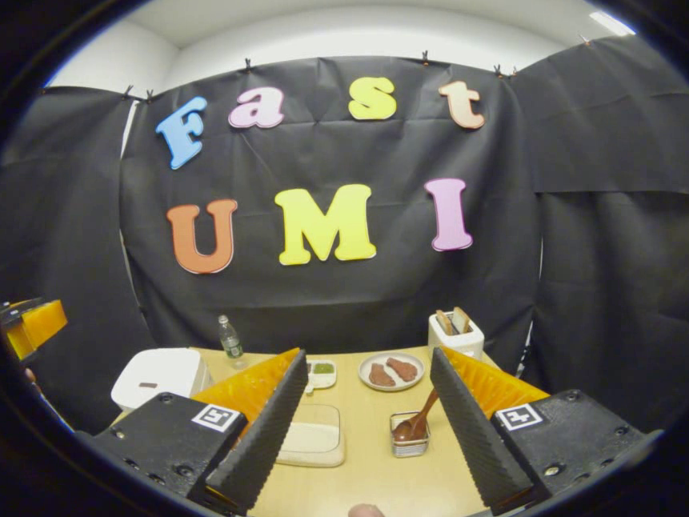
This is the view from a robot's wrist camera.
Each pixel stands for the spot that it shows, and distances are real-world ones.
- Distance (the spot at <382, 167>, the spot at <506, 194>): 55.8 cm
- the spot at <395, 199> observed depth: 94.6 cm
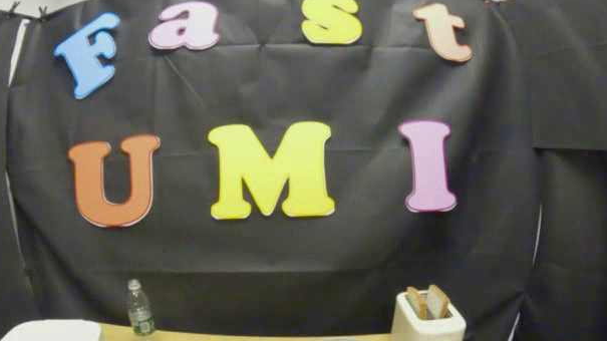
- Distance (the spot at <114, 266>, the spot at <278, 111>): 73.9 cm
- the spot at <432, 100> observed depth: 100.7 cm
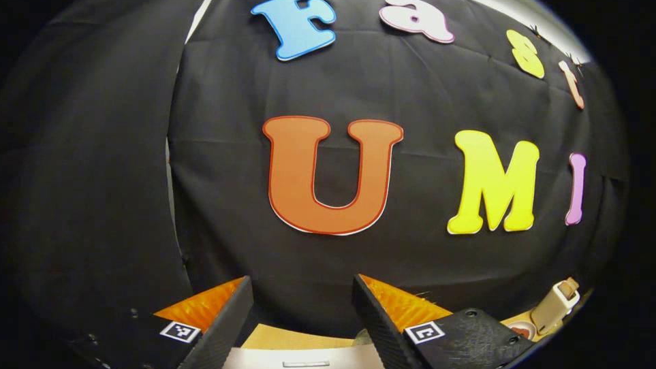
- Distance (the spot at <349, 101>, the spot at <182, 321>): 28.0 cm
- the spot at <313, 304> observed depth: 38.8 cm
